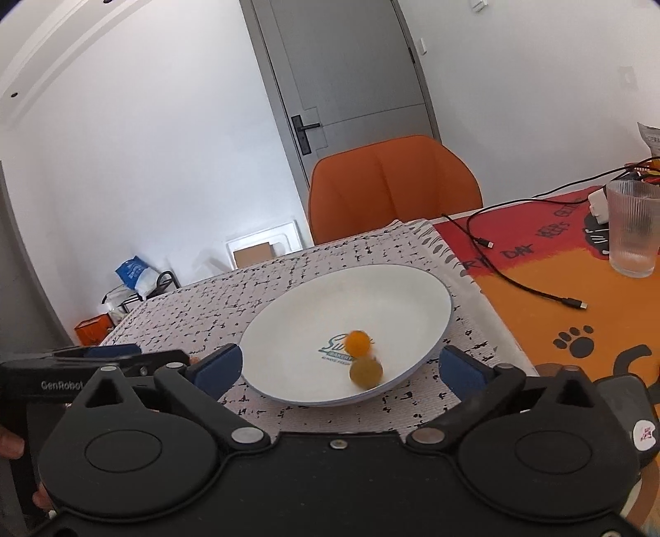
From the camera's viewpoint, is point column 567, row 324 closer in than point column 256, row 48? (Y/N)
Y
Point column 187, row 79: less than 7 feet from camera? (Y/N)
Y
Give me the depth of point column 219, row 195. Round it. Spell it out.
six feet
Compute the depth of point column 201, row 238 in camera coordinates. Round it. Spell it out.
six feet
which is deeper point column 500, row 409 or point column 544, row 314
point column 544, row 314
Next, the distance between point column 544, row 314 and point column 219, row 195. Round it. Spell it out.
six feet
